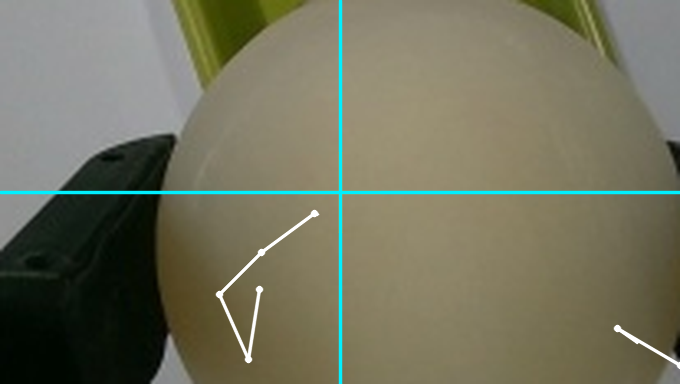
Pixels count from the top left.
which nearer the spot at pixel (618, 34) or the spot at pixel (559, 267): spot at pixel (559, 267)
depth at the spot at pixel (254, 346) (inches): 3
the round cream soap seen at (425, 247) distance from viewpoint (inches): 3
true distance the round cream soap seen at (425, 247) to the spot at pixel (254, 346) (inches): 1
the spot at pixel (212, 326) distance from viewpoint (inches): 3
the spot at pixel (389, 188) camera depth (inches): 3
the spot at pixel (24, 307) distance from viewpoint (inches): 3
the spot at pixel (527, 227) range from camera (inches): 3
